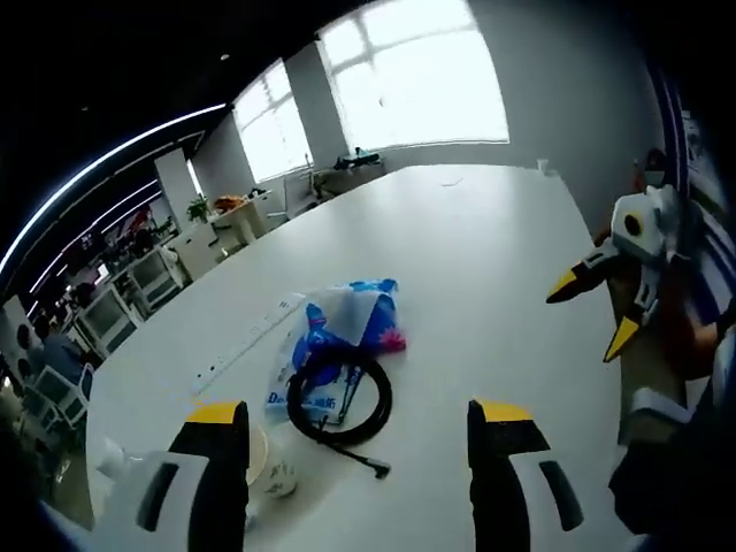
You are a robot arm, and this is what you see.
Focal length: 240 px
Now determine: the white table near (483, 266) or the paper cup near (271, 466), which is farther from the camera?
Answer: the white table
Is the distance from the camera to point (336, 154) smaller than the distance from the camera to the blue pack near (351, 328)? True or false?
Answer: false
Can you tell how far point (505, 439) is from the camera? No need to be exact. Write numbers in words.
Answer: seven centimetres
Can you tell how far point (229, 299) is from the camera? No need to be exact. Write numbers in words.
Answer: fifty-nine centimetres
Estimate the camera's range to point (285, 427). No need to be exact. Write numbers in words.
Answer: twenty-six centimetres
